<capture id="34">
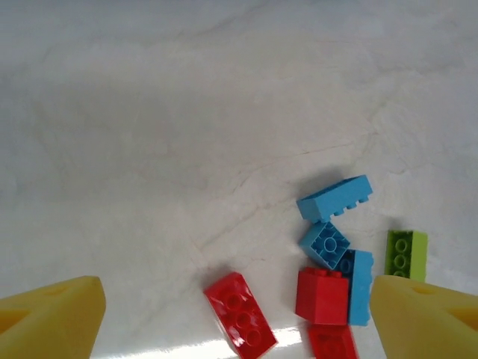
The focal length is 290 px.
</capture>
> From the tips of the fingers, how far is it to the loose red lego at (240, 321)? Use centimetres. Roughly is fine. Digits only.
15
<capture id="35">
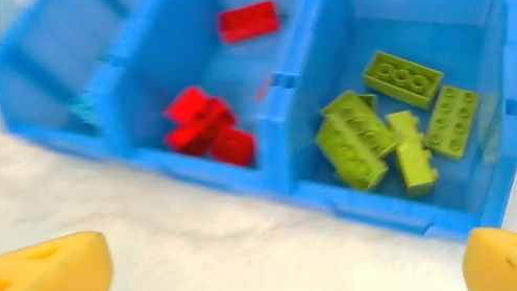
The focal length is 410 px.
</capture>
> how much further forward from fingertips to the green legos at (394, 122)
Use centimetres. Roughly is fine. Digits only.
23
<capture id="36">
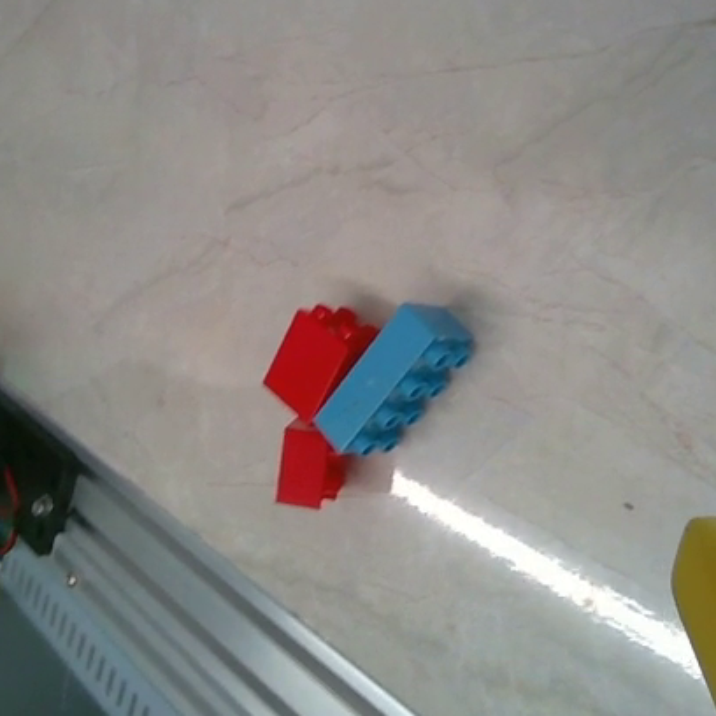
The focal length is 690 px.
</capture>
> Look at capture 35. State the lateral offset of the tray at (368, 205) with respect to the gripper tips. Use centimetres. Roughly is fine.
6 to the right
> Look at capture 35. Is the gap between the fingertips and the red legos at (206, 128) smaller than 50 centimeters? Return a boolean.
true
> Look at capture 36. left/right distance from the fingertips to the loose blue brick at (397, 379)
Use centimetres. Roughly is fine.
3 to the right
